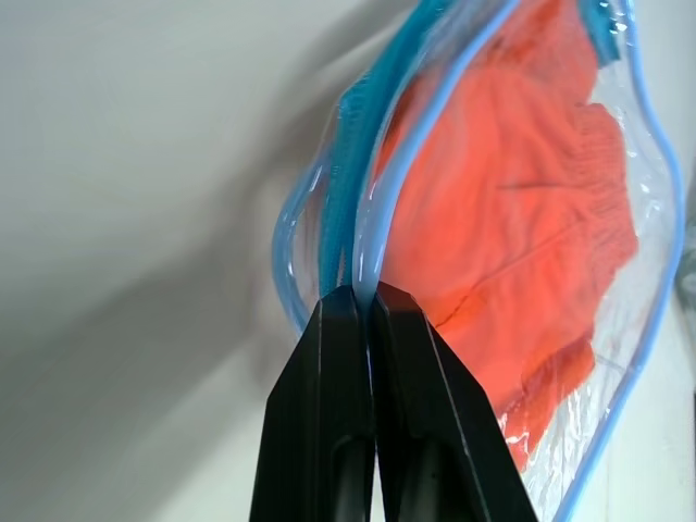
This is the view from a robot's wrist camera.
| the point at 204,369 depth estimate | 12.3 cm |
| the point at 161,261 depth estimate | 11.8 cm |
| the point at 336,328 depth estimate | 7.3 cm |
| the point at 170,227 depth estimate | 12.1 cm |
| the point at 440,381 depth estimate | 6.5 cm |
